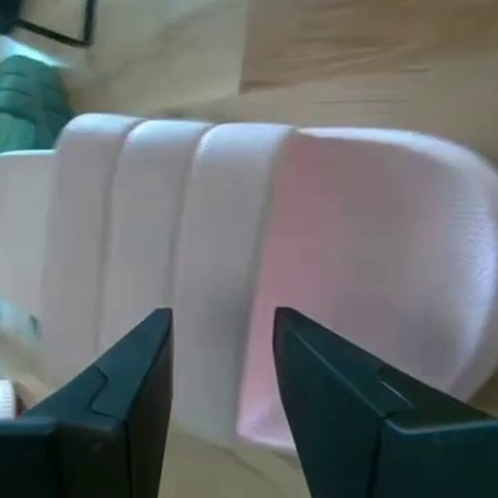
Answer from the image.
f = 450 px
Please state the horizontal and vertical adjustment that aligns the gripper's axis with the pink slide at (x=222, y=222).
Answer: left 0.1 cm, up 2.3 cm
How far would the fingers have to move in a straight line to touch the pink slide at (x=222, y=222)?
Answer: 2.6 cm
